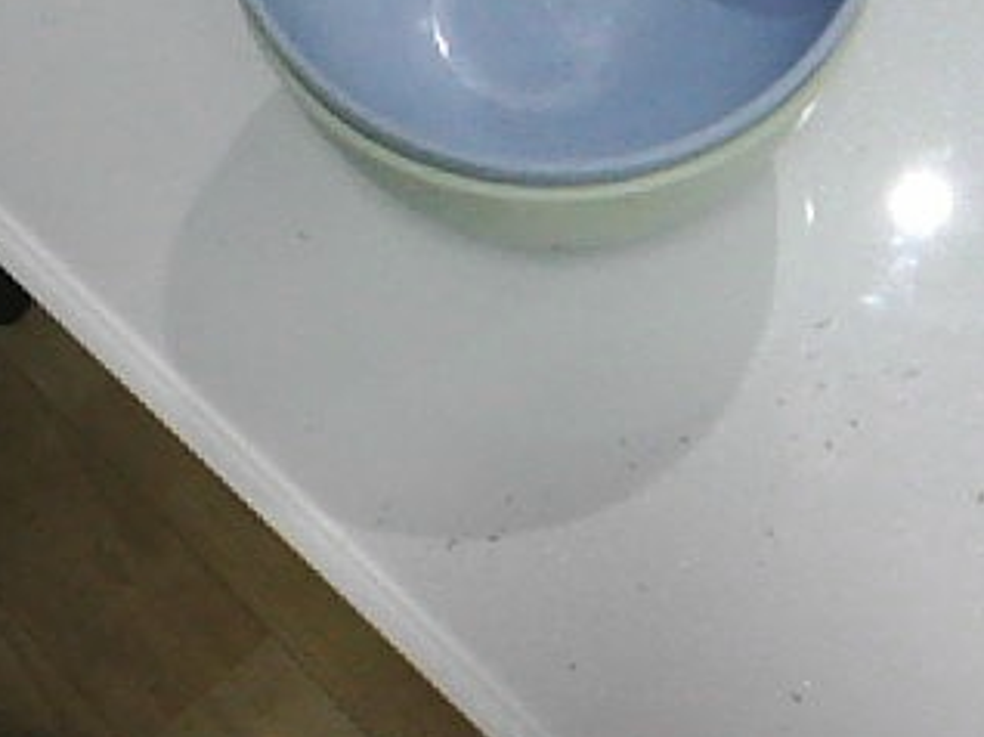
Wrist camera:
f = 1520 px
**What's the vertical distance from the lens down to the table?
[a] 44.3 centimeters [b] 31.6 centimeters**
[b]

